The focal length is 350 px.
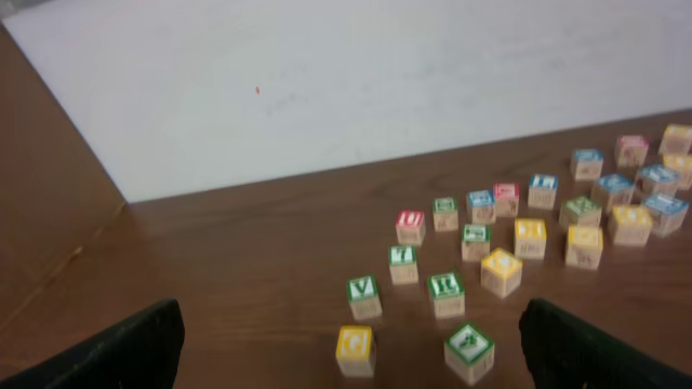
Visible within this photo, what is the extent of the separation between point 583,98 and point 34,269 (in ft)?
2.929

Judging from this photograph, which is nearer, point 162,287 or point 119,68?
point 162,287

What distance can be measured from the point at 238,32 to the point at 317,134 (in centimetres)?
19.9

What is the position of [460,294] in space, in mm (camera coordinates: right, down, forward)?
(105, 94, 331)

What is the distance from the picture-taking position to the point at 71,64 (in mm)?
565

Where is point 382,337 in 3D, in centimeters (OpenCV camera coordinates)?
(3.3, 14.1, 34.5)

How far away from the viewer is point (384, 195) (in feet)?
1.789

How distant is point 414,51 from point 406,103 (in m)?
0.081

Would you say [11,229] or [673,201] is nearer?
[673,201]

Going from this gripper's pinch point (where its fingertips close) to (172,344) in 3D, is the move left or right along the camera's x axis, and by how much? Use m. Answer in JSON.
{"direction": "left", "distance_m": 0.045}

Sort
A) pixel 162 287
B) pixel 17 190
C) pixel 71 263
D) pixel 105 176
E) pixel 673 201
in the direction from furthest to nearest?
1. pixel 105 176
2. pixel 71 263
3. pixel 17 190
4. pixel 162 287
5. pixel 673 201

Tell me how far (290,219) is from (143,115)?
32.8 centimetres

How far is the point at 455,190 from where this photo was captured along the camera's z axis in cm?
51.7

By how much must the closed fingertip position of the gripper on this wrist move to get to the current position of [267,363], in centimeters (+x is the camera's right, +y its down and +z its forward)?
(-8.0, 13.4, 25.2)

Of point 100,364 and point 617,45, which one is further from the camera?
point 617,45

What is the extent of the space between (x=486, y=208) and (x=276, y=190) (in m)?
0.359

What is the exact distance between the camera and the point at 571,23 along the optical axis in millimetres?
504

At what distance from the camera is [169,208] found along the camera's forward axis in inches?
26.01

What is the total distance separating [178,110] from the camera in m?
0.601

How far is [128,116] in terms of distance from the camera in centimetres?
61.0

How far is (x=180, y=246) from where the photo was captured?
548 millimetres

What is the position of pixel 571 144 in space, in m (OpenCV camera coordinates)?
(0.352, -0.080, 0.551)

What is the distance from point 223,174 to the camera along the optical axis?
0.668 metres

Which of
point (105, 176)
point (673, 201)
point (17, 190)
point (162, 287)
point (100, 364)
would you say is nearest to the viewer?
point (100, 364)

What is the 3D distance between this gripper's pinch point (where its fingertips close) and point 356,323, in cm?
28.8

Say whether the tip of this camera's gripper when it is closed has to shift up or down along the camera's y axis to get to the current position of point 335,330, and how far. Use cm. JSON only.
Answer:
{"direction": "down", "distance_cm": 10.7}

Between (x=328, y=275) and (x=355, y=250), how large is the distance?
50 mm
